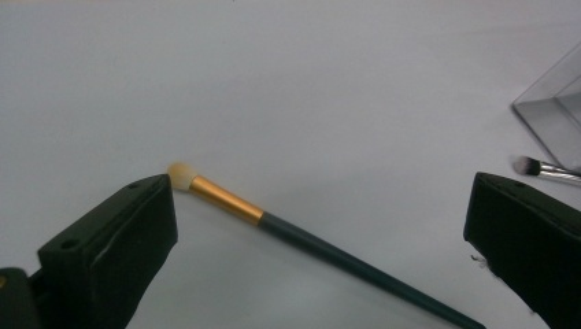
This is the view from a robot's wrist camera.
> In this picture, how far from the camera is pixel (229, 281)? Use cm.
12.4 centimetres, roughly.
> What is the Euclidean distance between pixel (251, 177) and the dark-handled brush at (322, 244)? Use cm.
approx 4.8 centimetres
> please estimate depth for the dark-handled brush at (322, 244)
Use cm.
13.2 centimetres from the camera.
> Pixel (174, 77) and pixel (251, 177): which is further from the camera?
Pixel (174, 77) is further away.
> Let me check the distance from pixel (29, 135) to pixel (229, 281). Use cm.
Best guess: 12.1 centimetres.
